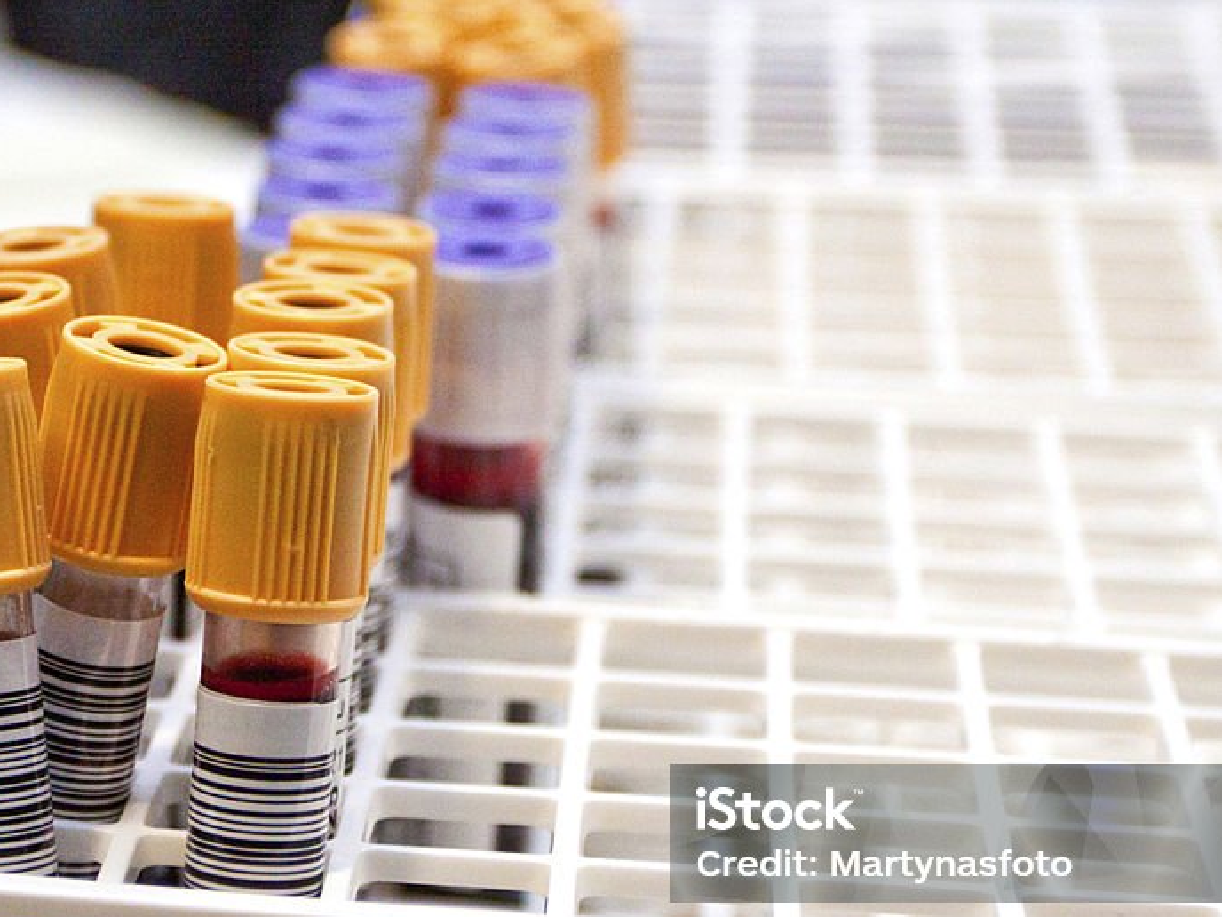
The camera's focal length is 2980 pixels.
(1) Can you tell if the purple tube cap @ (489,210) is closer to the camera than the yellow tube cap @ (123,441)? Yes or no?
Solution: no
(2) Can you tell if point (972,112) is closer to the camera than point (238,398)? Yes or no?
Solution: no
(3) Can you tell if point (519,189) is closer to the camera than the blood collection tube @ (112,589)? Yes or no?
Solution: no
(4) Given 18 centimetres, is the glass tube body @ (100,765) nearer the camera than that? Yes or no?
Solution: no
(5) the camera and point (1009,853) less than 20 centimetres apart? Yes or no?
Solution: no
